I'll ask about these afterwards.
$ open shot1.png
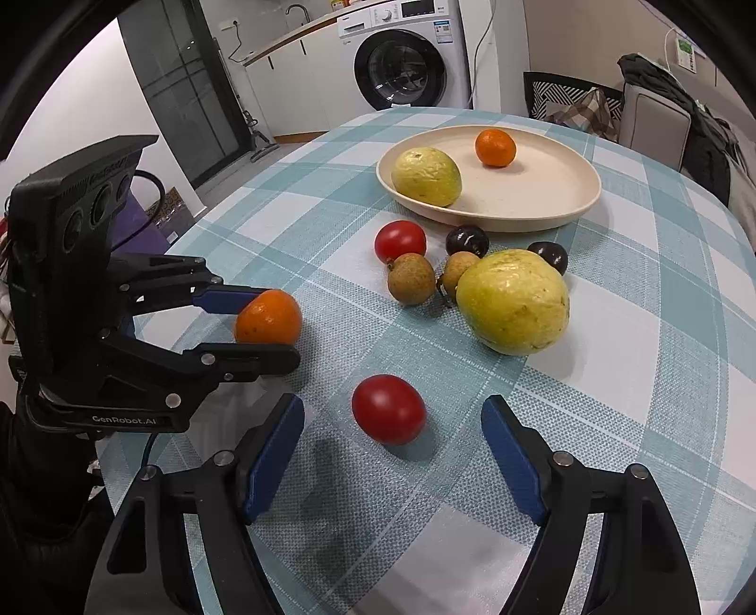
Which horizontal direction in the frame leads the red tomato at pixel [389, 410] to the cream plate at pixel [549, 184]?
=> right
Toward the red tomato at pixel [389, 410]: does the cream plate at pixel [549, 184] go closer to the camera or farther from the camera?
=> closer
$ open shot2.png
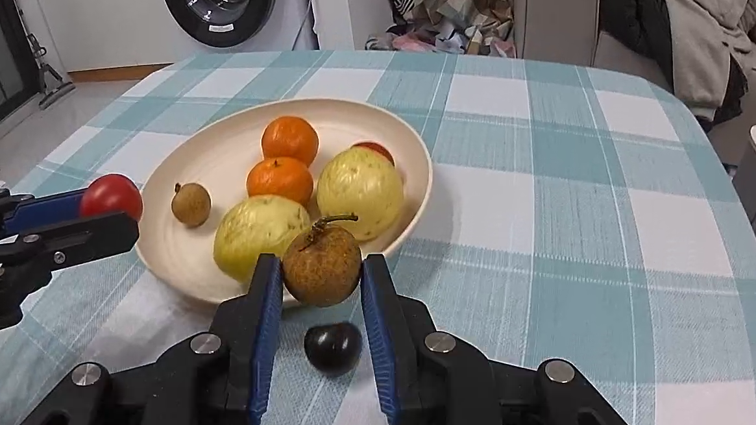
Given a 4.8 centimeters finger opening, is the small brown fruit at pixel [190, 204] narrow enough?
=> yes
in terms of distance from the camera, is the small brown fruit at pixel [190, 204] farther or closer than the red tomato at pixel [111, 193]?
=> farther
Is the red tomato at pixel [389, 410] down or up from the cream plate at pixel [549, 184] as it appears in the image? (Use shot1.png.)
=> down
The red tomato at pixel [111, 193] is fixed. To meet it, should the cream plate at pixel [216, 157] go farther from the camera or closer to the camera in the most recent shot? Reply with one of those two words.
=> closer
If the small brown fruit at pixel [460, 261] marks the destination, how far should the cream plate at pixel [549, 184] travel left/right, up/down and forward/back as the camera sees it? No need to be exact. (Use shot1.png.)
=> 11 centimeters left, 9 centimeters down and 6 centimeters back
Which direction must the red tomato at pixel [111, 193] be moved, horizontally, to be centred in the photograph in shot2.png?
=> right
